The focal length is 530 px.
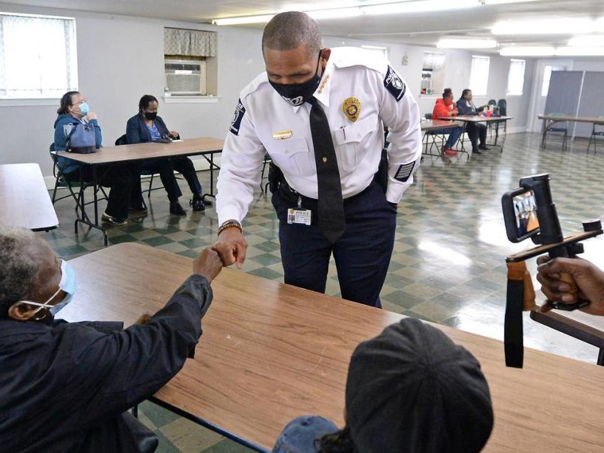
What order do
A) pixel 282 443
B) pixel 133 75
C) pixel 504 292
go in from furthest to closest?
pixel 133 75 → pixel 504 292 → pixel 282 443

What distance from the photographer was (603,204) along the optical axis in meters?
6.70

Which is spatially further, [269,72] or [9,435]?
[269,72]

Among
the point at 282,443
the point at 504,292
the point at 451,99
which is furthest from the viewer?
the point at 451,99

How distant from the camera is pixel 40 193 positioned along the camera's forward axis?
3012mm

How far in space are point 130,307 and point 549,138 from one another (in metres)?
15.5

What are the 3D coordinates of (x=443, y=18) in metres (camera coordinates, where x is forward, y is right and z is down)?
(6.97, 1.85, -2.71)

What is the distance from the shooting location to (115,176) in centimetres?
500

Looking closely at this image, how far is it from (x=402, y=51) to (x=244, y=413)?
37.4 ft

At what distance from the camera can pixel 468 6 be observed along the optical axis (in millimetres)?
5655

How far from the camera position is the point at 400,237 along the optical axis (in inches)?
195

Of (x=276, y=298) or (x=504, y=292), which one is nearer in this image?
(x=276, y=298)

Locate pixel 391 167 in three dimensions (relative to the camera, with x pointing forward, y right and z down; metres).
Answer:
(1.95, 0.33, -0.22)

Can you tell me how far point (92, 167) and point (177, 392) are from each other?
378 centimetres

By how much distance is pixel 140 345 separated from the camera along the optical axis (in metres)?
1.06

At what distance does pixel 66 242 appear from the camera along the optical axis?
14.4ft

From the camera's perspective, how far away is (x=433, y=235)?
506cm

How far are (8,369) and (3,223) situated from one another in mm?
1775

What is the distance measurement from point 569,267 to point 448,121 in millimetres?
9815

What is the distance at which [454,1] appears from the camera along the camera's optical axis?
5.35 m

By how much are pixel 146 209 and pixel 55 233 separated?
1095 mm

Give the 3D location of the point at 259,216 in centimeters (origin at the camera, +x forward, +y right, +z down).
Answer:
(550, -45, -10)

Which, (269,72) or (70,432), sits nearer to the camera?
(70,432)
